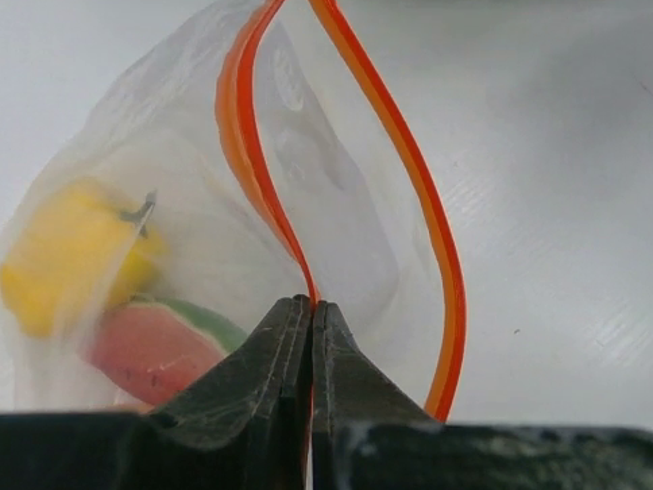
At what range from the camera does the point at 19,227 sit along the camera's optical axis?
35.5 cm

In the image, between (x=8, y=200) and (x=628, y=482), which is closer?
(x=628, y=482)

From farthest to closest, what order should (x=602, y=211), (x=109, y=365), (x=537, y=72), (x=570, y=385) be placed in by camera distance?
(x=537, y=72) > (x=602, y=211) > (x=570, y=385) > (x=109, y=365)

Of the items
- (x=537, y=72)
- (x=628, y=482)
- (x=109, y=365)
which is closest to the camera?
(x=628, y=482)

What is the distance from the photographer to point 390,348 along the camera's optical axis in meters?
0.36

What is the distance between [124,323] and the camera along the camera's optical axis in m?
0.29

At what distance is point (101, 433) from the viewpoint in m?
0.03

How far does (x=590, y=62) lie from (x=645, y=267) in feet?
0.57

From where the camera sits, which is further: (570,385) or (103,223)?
(570,385)

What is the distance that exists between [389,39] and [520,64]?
4.13 inches

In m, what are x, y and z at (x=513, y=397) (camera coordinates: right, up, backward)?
(0.115, -0.094, -0.360)

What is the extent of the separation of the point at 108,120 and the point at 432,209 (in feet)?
0.74

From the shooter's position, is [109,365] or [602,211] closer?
[109,365]

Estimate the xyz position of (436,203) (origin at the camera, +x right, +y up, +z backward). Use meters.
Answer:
(0.075, 0.029, -0.401)

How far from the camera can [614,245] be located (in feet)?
1.33

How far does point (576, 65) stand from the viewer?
0.46 meters

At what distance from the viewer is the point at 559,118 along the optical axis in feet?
1.45

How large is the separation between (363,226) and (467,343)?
100 mm

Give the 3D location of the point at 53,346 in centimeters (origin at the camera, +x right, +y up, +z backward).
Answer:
(-14.6, -5.4, -31.3)

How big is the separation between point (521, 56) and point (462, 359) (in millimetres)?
251

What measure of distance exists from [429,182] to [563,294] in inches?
4.59

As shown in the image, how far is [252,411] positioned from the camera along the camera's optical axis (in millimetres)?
79

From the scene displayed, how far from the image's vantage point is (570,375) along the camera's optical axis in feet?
1.21
